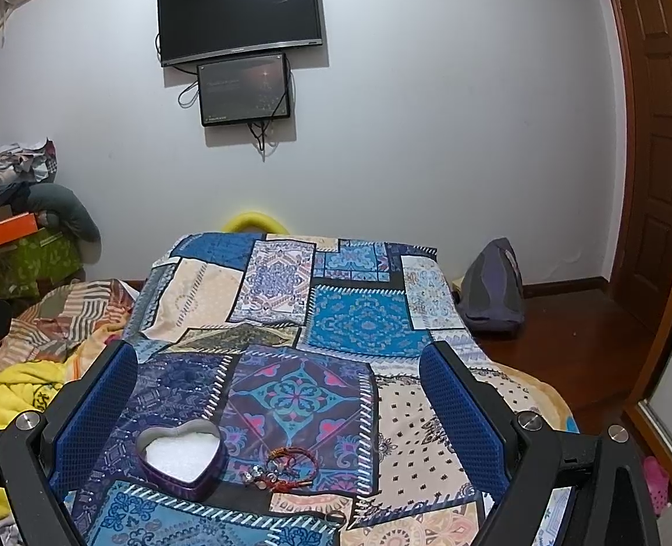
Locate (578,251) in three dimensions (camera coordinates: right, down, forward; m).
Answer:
(1.445, -0.096, 1.771)

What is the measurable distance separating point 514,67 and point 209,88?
56.69 inches

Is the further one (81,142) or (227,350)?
(81,142)

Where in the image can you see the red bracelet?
(291,463)

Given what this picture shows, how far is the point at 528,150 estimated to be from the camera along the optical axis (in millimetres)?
1540

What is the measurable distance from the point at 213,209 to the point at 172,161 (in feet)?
1.019

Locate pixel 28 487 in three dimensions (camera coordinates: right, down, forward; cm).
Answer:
(-5.8, 4.5, 4.2)

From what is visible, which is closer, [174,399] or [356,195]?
[174,399]

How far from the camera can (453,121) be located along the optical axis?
1486 millimetres

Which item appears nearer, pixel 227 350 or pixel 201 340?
pixel 227 350

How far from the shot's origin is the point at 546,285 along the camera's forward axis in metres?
1.840

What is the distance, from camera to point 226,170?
1542mm

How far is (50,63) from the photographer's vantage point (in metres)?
1.227

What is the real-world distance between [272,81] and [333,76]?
0.888ft

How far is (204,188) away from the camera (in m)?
1.570

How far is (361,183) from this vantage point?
159.0 cm

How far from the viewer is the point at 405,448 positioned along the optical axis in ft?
1.257

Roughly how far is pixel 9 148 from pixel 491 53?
2.472m
